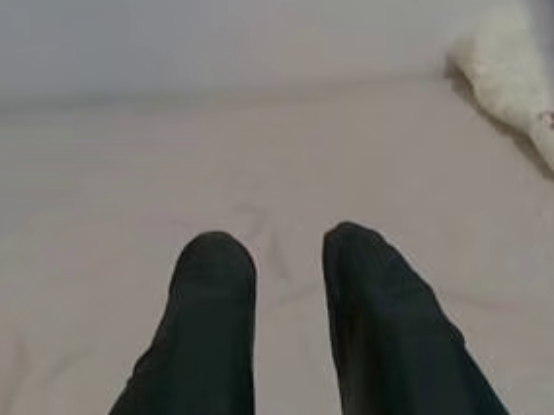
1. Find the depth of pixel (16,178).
The camera is 84.4 centimeters from pixel (16,178).
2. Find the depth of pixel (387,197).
The camera is 83.5 centimeters from pixel (387,197).
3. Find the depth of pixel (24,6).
The camera is 89.5 centimeters from pixel (24,6).
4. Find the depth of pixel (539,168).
The camera is 87.9 centimeters from pixel (539,168).
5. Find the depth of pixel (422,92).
The camera is 101.9 centimeters from pixel (422,92).
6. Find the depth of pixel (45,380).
The camera is 62.1 centimeters from pixel (45,380).
